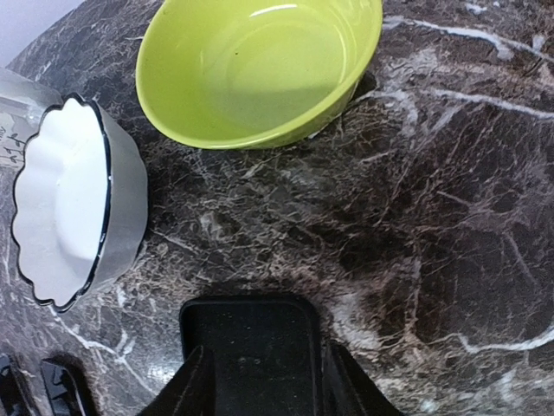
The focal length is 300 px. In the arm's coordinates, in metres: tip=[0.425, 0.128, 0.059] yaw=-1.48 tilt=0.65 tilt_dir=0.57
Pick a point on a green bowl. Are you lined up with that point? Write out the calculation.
Green bowl: pixel (245, 74)
Where the gripper would land if lowered vertically: (297, 330)
Error right in the image ≈ -0.025 m
Error up in the image ≈ 0.132 m
Image right, in the arm's axes = (cos(yaw), sin(yaw)) = (cos(-1.48), sin(-1.48)) = (0.091, -0.996)
Image up, in the arm's axes = (-sin(yaw), cos(yaw)) = (0.996, 0.091)
Move = error right · image right + error up · image up = -0.025 · (0.091, -0.996) + 0.132 · (0.996, 0.091) = (0.129, 0.037) m
Target = tip + move = (0.425, 0.128) + (0.129, 0.037) = (0.554, 0.165) m
Distance to move = √(0.129² + 0.037²) = 0.134 m
Lined up (within 0.02 m)? 0.134 ≥ 0.02, so no
